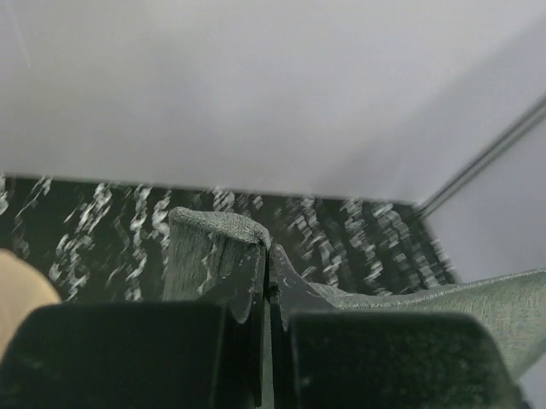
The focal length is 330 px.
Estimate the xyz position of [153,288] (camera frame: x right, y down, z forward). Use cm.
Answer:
(-20.2, 13.5, 55.3)

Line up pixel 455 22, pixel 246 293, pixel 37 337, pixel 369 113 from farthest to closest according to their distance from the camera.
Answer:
pixel 369 113
pixel 455 22
pixel 246 293
pixel 37 337

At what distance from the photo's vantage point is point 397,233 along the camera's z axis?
2.866 feet

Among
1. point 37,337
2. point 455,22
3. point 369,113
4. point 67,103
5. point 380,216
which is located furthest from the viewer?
point 380,216

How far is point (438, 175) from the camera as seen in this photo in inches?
35.45

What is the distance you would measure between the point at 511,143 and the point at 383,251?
40.6cm

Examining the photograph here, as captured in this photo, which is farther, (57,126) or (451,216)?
(451,216)

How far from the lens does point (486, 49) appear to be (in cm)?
59.0

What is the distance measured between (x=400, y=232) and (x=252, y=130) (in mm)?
500

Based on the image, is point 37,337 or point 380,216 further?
point 380,216

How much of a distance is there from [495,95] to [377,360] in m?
0.833

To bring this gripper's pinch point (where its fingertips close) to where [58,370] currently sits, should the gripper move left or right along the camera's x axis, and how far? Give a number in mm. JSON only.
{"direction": "left", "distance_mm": 18}

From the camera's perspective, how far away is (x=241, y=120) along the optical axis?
0.599 meters

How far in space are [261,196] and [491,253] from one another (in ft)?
1.955

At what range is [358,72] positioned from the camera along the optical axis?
56.9 centimetres

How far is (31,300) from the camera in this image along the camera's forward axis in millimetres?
371

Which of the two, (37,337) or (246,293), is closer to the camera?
(37,337)

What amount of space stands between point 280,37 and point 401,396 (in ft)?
1.736

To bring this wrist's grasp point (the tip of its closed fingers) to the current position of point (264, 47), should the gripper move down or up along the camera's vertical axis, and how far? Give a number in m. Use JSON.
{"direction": "up", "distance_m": 0.259}

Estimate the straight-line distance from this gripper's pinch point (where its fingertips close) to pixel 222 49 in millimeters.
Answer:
424

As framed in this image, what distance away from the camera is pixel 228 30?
0.462 m

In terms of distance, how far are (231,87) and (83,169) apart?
1.054 ft

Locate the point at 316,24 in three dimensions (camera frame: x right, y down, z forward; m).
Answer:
(0.061, -0.269, 0.483)

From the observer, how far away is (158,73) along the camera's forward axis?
491mm

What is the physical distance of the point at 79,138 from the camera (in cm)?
55.5

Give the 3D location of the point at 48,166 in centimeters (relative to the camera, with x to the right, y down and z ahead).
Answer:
(-40.4, -7.4, 58.9)

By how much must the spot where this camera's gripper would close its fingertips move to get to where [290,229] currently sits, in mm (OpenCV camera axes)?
(38, 30, 595)
